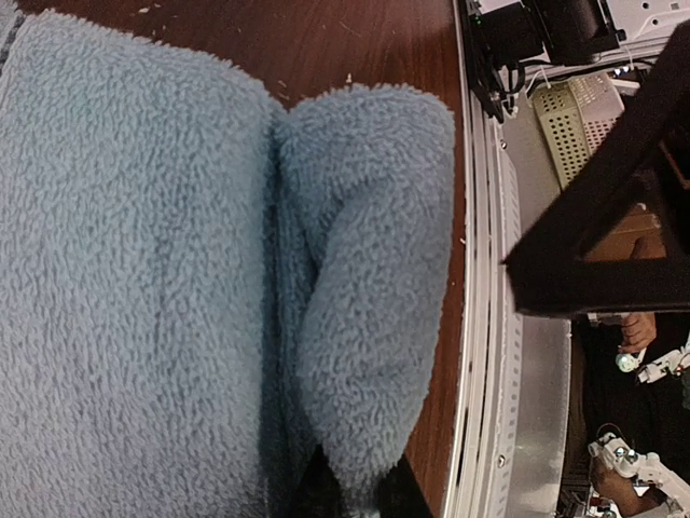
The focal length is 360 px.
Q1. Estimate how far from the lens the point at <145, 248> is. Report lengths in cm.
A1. Approx. 6.3 cm

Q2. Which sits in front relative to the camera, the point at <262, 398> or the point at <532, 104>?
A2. The point at <262, 398>

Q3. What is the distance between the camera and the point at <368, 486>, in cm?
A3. Approx. 6.9 cm

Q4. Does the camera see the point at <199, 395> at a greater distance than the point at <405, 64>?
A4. No

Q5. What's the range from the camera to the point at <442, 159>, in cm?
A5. Approx. 7.6 cm

